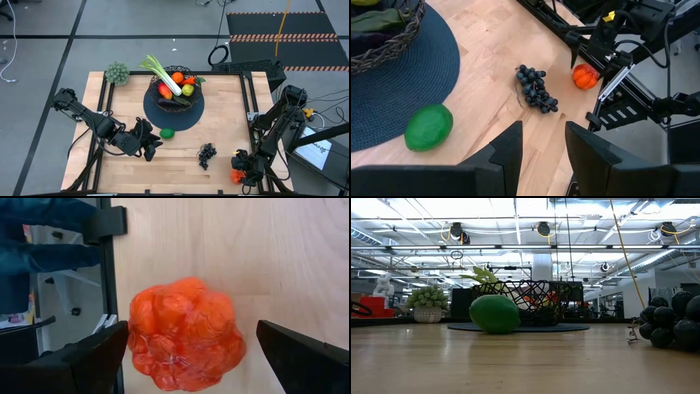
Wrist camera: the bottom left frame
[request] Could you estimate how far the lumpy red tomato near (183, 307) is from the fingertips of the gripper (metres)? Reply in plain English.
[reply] Distance is 0.017 m.
